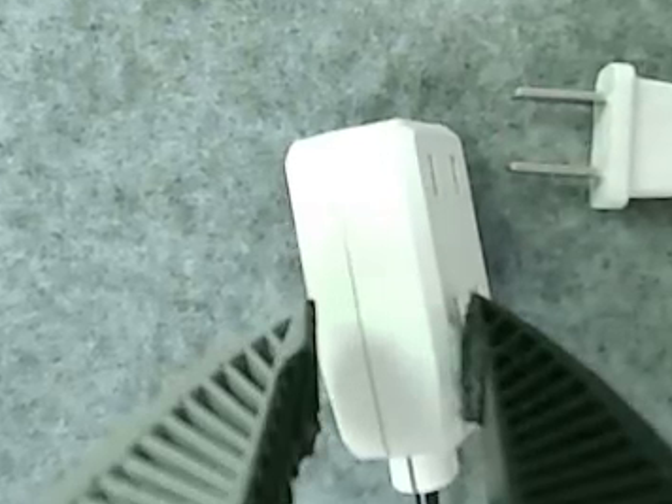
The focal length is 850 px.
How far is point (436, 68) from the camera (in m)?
0.153
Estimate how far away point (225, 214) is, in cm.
15.4
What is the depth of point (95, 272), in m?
0.155
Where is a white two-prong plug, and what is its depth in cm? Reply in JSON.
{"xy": [661, 136], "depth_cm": 13.9}
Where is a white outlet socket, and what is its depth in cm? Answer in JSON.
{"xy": [382, 244], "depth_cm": 12.6}
